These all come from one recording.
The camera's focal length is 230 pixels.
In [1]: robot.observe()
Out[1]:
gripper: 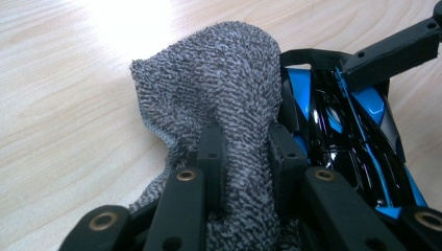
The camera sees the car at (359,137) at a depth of 0.11 metres.
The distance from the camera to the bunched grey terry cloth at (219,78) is 0.09 metres.
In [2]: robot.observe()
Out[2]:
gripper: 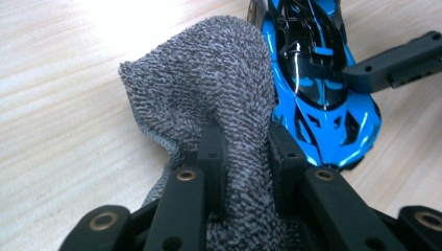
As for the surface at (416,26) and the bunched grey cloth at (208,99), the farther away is the surface at (416,26).
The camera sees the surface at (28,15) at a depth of 0.16 metres.
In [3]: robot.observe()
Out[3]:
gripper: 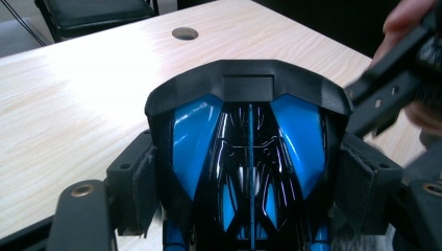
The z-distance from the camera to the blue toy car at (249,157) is 0.08 metres.
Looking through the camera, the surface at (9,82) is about 0.29 metres away.
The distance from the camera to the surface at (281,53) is 0.42 metres.
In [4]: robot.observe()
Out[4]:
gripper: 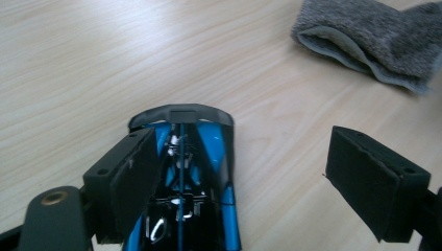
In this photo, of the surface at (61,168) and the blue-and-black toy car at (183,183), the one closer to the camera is the blue-and-black toy car at (183,183).
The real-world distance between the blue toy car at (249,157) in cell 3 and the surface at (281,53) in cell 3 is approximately 0.38 metres.
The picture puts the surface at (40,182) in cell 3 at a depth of 0.21 metres.
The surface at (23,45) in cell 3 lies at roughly 1.05 metres from the camera.
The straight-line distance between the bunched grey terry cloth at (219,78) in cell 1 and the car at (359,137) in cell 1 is 0.07 metres.
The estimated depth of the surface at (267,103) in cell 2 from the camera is 0.09 metres.
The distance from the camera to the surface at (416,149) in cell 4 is 0.19 metres.
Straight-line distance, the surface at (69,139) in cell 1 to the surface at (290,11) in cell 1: 0.20 metres.
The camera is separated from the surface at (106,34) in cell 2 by 0.16 metres.
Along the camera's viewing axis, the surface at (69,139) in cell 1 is 0.12 metres out.
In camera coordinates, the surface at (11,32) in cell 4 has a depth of 0.22 metres.
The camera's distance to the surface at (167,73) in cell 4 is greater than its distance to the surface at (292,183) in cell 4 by 0.04 metres.
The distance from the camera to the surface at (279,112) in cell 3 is 0.08 metres.
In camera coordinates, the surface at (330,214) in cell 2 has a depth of 0.05 metres.
